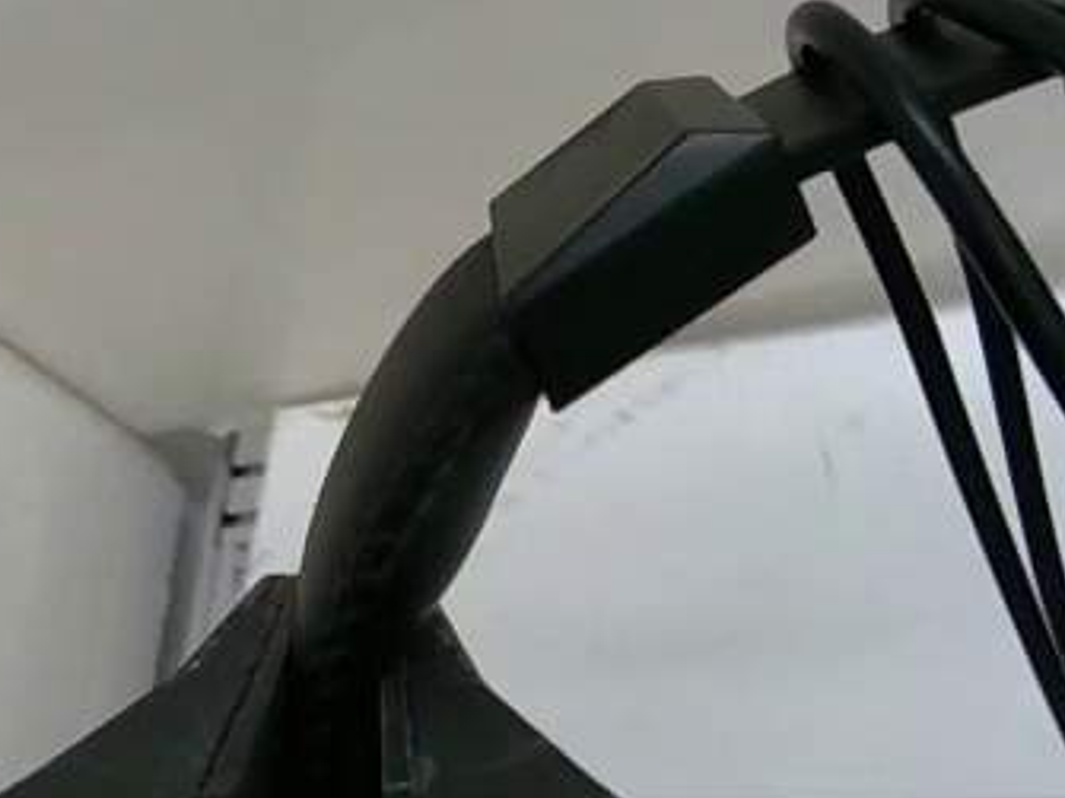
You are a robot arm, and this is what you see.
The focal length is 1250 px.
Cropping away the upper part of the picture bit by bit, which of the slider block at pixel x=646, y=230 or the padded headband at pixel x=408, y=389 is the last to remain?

the padded headband

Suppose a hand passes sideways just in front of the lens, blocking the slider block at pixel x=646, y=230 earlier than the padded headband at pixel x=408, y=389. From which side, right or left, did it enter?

right

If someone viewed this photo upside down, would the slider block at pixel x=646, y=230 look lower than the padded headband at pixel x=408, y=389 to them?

yes

